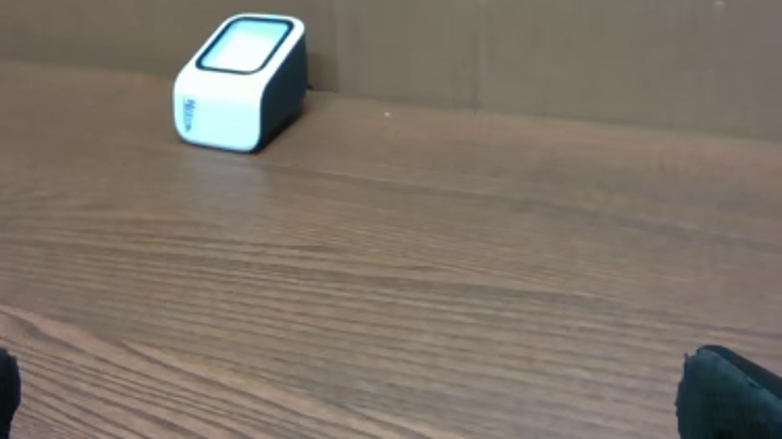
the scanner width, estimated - 121 millimetres.
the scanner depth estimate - 575 millimetres.
